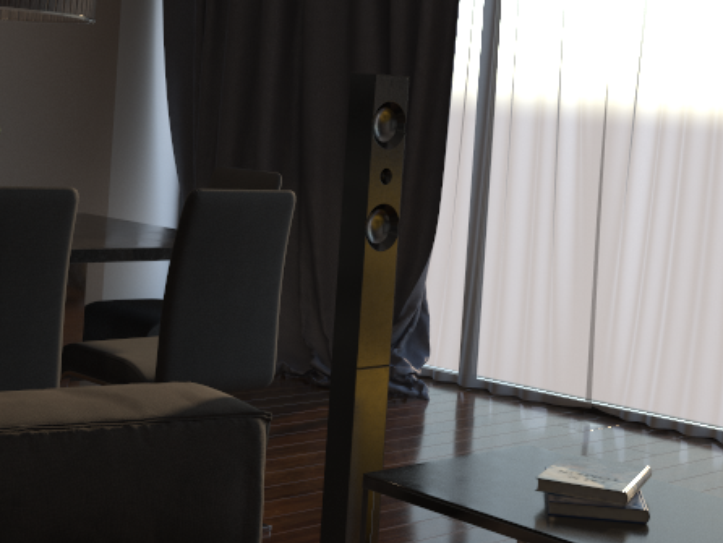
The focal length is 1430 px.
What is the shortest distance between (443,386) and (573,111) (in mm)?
1372

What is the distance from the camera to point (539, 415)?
234 inches

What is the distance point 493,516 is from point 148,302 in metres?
2.82

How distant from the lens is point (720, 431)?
5.62 m

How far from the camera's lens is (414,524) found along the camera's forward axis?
4.26 m

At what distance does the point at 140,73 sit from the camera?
7352 mm

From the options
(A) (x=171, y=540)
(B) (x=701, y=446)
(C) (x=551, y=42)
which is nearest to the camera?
(A) (x=171, y=540)

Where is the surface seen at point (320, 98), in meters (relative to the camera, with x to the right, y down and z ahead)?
(-0.19, -0.81, 6.64)

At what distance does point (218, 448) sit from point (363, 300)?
485 millimetres

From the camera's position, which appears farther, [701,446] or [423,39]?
[423,39]

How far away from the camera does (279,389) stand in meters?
6.11

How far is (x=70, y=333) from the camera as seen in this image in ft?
14.9

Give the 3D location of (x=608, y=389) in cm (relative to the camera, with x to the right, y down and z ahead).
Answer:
(102, 48, 592)

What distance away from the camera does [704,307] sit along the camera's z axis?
5610 mm

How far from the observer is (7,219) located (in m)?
3.34

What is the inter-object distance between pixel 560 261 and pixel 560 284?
0.10m

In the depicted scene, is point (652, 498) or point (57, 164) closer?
point (652, 498)

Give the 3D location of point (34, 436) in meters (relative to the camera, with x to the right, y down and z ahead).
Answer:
(-0.52, 0.26, 2.31)

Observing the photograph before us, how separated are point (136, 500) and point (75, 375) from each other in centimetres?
174

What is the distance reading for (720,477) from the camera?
5.09 meters

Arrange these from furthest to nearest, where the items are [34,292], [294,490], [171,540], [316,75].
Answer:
[316,75] > [294,490] > [34,292] > [171,540]

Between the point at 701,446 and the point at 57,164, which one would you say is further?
the point at 57,164

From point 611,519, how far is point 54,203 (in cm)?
166
